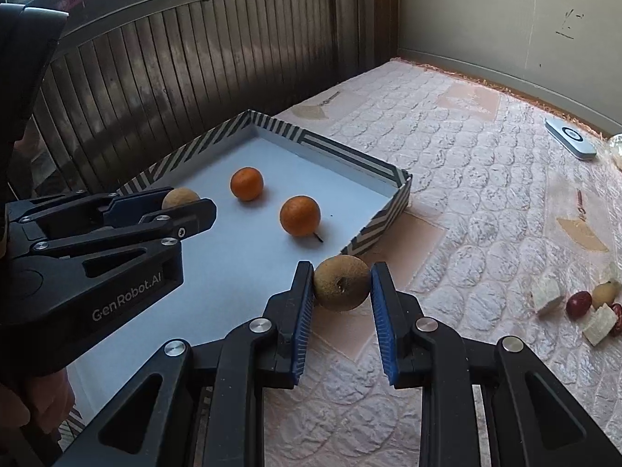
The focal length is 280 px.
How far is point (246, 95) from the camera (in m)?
0.48
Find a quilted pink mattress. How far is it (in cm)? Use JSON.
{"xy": [473, 194], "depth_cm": 26.0}
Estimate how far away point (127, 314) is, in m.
0.07
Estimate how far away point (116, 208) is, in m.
0.12
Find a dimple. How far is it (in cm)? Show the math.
Pixel: (341, 283)
Opposite edges: (341, 254), (341, 311)
Span in pixels = 311 - 254 = 57 px
True span ≈ 2.3 cm
Depth = focal length · true span / span in pixels = 280 · 2.3 / 57 = 11.3 cm
